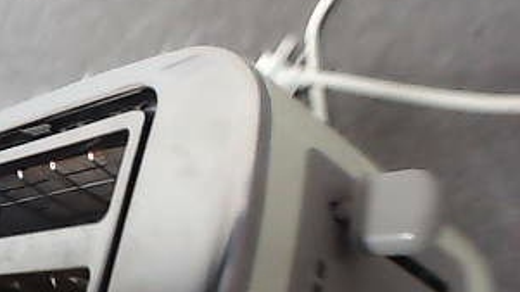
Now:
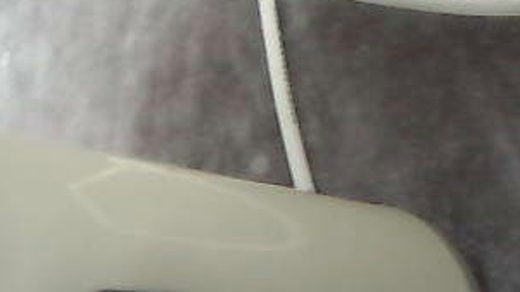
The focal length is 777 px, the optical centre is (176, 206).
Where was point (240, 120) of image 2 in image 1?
hidden
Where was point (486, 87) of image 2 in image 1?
[485, 159]
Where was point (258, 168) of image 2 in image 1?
hidden
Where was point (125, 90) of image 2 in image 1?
hidden
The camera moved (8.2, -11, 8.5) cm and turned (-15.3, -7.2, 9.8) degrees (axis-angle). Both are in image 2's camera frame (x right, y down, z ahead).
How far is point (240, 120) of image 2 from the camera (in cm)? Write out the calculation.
In image 1: hidden, so can't triangulate
Estimated depth ≈ 35.8 cm
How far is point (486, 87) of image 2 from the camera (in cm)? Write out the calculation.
In image 1: (485, 159)
Lens distortion: small
Without the rotation = (485, 159) rotated by (15.3, 7.2, -9.8) degrees = (597, -137)
Disparity in y = -137 − 87 = -224 px
Pixels from centre = -137 − 206 = -343 px
Depth = (focal length × move down − pixels from centre × move ahead) / disparity = (777 × (-11) − (-343) × 8.5) / (-224) = (-8547 − (-2915.5)) / (-224) = -5631.5 / (-224) = 25.1 cm
